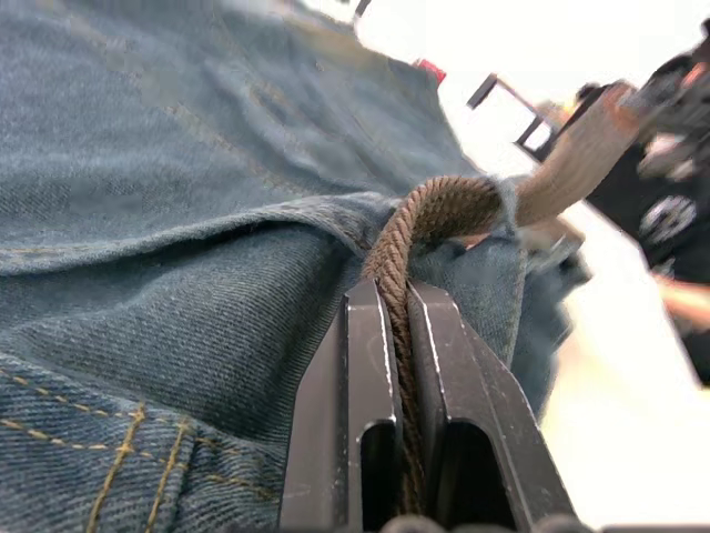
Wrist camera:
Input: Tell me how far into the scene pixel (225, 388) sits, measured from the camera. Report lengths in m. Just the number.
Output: 0.09
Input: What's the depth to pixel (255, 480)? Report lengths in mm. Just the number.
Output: 71
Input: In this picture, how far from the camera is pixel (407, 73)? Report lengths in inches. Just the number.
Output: 17
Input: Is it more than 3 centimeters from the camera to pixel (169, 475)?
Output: Yep.
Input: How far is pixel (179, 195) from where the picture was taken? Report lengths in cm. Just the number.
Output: 16
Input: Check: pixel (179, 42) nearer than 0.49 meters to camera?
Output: Yep.
